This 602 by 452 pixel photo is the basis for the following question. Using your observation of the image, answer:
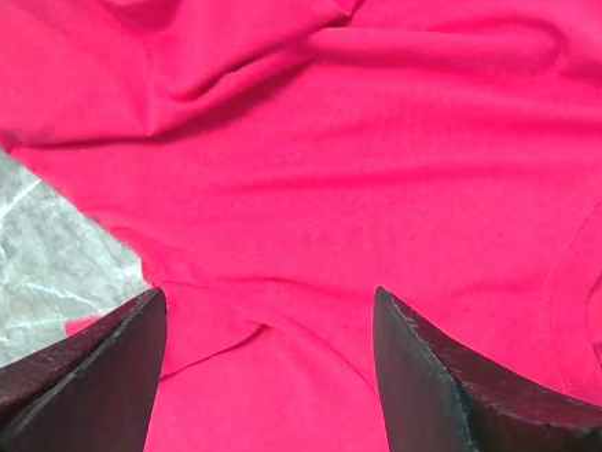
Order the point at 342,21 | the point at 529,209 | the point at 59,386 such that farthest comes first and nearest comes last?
the point at 342,21
the point at 529,209
the point at 59,386

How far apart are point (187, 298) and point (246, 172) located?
8.0 cm

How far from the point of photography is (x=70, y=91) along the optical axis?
0.313 metres

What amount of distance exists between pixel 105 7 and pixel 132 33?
22mm

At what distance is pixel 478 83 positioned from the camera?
304mm

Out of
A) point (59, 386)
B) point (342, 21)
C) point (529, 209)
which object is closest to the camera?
point (59, 386)

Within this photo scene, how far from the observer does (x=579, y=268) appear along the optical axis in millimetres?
290

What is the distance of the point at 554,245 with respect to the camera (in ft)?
0.958

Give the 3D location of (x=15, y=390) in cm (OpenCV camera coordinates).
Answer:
(-4.3, 2.5, 7.8)

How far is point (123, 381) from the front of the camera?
110 mm

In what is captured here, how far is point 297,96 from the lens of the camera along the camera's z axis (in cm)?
31.4

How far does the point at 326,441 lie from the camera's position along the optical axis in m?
0.301

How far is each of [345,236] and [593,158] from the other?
0.139m

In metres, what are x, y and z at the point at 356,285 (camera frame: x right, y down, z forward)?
(0.030, 0.033, 0.298)

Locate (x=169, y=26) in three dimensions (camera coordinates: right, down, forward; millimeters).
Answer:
(-79, -119, 322)

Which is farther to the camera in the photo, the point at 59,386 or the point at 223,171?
the point at 223,171

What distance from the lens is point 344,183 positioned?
30.7 cm

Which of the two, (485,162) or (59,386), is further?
(485,162)

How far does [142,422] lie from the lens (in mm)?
124

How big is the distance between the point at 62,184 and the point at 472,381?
29.9 centimetres

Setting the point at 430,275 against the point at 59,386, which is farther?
the point at 430,275

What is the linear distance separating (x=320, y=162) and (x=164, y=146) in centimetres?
9.4

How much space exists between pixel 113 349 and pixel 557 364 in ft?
0.842
